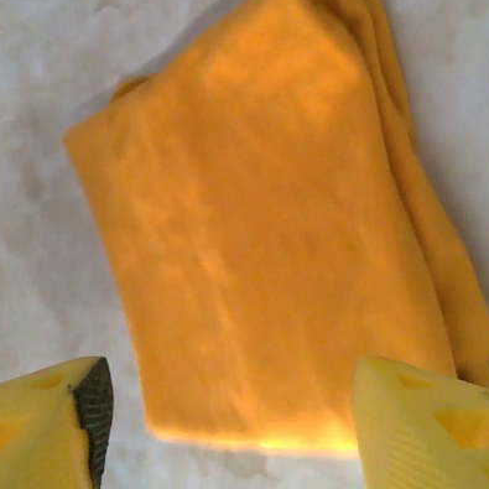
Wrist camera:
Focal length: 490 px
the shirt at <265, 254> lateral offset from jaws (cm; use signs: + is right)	2
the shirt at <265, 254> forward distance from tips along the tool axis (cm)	12
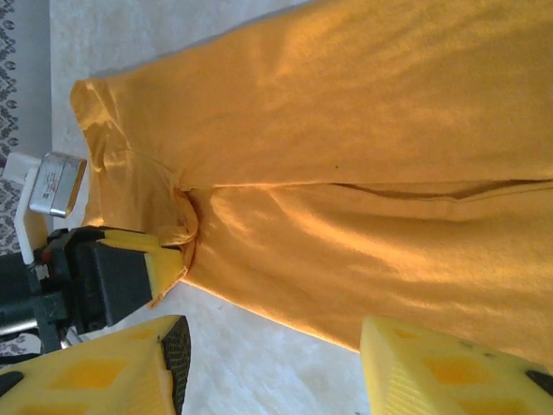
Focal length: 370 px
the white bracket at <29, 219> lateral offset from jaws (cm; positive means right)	-17
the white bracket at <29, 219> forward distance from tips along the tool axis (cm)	15
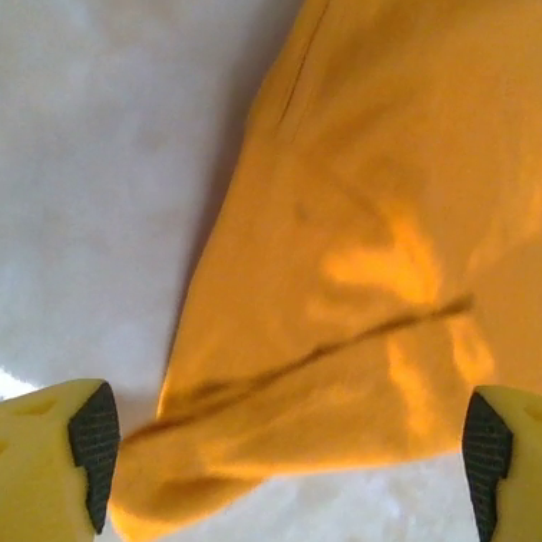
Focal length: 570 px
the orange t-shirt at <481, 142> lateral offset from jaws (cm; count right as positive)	7
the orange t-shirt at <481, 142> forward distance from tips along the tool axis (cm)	13
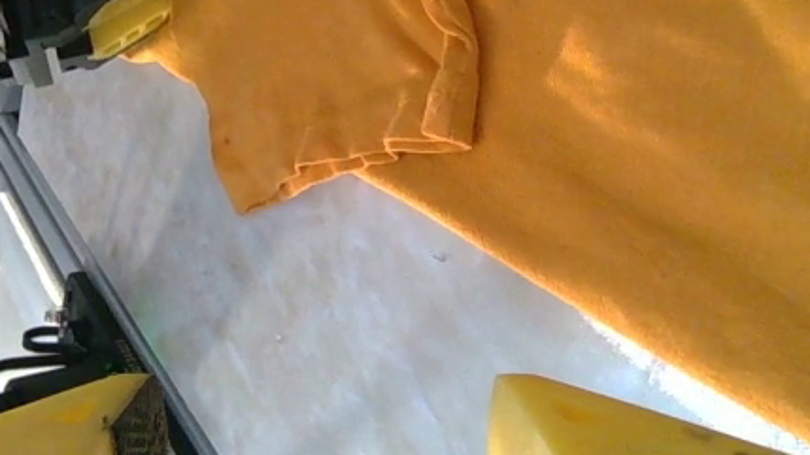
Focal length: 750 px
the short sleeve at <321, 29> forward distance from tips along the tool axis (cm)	20
